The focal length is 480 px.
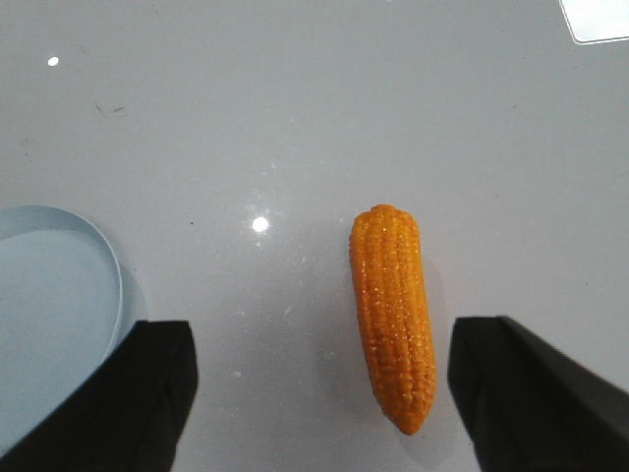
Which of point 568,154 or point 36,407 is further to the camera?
point 568,154

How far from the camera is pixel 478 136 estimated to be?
382 millimetres

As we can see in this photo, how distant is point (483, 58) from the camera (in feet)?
1.378

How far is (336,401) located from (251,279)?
105 mm

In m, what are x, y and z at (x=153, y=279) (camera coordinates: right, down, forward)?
(-0.119, 0.042, 0.368)

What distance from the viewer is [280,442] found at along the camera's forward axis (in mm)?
299

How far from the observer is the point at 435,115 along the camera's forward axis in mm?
399

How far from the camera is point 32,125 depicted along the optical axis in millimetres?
472

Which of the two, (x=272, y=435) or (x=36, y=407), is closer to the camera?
(x=272, y=435)

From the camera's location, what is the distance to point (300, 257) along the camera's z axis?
35.7 centimetres

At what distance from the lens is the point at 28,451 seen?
7.1 centimetres

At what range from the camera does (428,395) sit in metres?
0.268

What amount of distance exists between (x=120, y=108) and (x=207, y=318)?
0.239 meters

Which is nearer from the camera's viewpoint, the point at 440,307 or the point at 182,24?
the point at 440,307

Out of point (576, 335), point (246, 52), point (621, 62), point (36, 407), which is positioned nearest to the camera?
point (576, 335)

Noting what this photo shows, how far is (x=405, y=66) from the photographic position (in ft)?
1.414

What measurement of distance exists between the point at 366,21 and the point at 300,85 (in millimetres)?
97

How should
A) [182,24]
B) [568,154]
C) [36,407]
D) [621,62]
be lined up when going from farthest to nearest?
[182,24] → [621,62] → [568,154] → [36,407]

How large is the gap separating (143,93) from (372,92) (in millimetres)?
220

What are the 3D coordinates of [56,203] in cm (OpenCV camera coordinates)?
(-22.0, -1.9, 42.0)

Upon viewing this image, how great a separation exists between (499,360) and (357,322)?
23.5 cm

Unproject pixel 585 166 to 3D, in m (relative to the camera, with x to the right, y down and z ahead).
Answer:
(0.199, -0.042, 0.355)

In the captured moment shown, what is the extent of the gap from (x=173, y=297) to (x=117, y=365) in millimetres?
274
